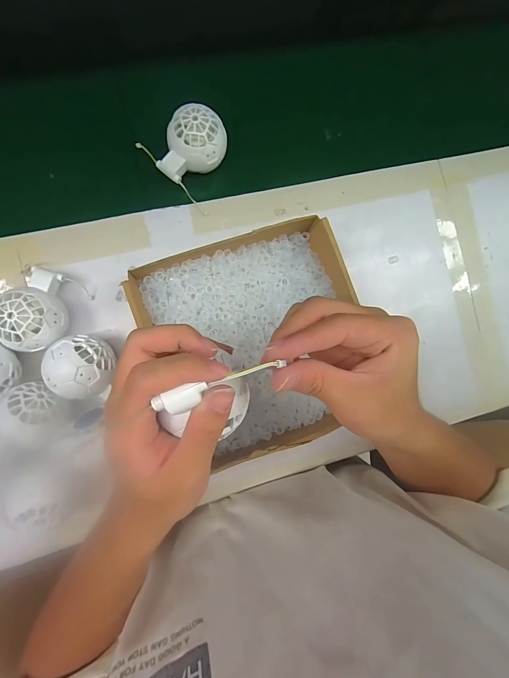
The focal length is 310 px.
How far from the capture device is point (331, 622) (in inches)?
7.54

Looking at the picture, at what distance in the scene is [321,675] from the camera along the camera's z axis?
0.557 ft

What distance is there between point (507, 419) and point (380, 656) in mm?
361

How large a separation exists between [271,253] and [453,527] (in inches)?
11.52

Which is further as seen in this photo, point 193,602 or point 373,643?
point 193,602

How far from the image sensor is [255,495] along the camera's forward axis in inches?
13.22

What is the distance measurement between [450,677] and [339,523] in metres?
0.107

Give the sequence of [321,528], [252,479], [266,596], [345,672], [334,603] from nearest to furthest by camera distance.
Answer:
[345,672] < [334,603] < [266,596] < [321,528] < [252,479]

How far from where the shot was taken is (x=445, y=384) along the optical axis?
1.311ft

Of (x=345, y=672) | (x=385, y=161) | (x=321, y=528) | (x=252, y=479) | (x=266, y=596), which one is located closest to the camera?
(x=345, y=672)

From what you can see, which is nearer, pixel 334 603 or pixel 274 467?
pixel 334 603

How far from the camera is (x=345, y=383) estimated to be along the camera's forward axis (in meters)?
0.182

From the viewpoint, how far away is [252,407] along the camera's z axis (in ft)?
1.090

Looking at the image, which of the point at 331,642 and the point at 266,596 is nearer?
the point at 331,642

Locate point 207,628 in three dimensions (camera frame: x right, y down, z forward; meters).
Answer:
(-0.033, 0.202, 0.216)

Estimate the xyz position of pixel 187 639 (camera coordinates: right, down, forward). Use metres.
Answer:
(-0.046, 0.207, 0.213)

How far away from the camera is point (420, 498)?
28.3 cm

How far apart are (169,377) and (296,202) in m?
0.303

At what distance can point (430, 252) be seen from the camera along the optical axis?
39.7 cm

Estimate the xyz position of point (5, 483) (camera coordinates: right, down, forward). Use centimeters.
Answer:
(-22.1, 12.8, 27.4)

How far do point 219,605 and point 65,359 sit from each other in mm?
237

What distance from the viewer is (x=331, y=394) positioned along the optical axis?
18.2cm

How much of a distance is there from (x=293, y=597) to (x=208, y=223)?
0.356 metres
